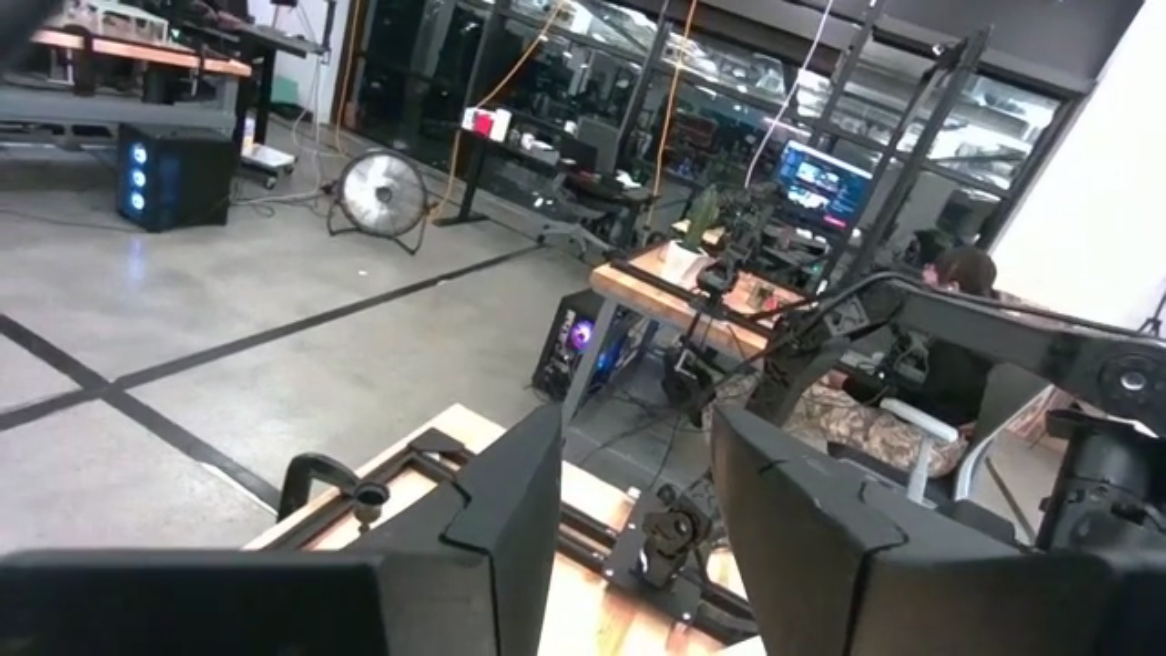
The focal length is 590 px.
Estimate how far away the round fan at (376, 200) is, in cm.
398.6
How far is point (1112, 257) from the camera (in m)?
3.918
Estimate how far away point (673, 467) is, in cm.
235.5
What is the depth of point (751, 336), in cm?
200.1
